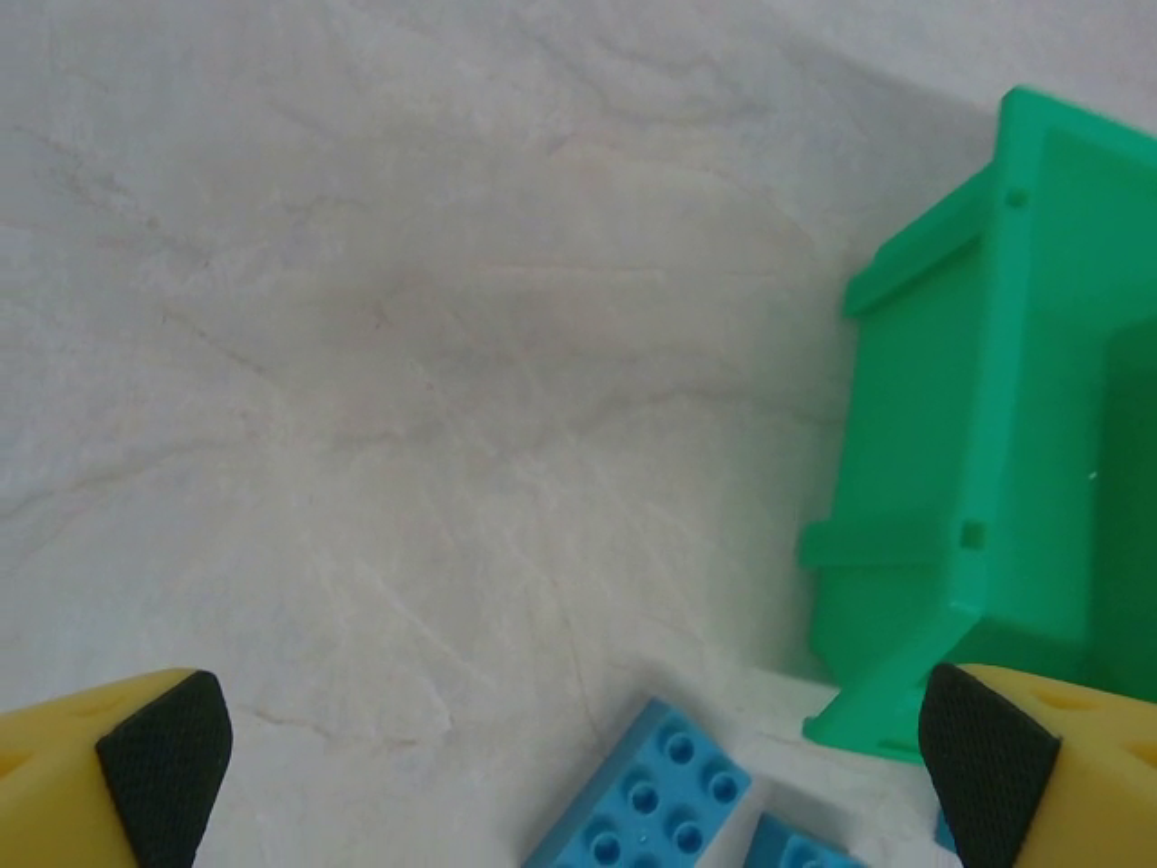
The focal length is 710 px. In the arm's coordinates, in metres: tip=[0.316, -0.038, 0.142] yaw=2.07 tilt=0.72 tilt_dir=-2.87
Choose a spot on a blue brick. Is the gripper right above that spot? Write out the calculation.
Blue brick: at (642, 807)
Spot straight below the gripper: (489, 655)
Offset right in the image ≈ 0.040 m
Offset up in the image ≈ -0.039 m
Image right, in the arm's axes = (cos(yaw), sin(yaw)) = (cos(2.07), sin(2.07)) = (-0.479, 0.878)
Image up, in the arm's axes = (-sin(yaw), cos(yaw)) = (-0.878, -0.479)
Move = offset right · image right + offset up · image up = 0.040 · (-0.479, 0.878) + (-0.039) · (-0.878, -0.479) = (0.015, 0.054) m
Goal = tip + move = (0.316, -0.038) + (0.015, 0.054) = (0.331, 0.016) m
Distance to move = √(0.015² + 0.054²) = 0.056 m
Lined up (within 0.02 m)? 0.056 ≥ 0.02, so no
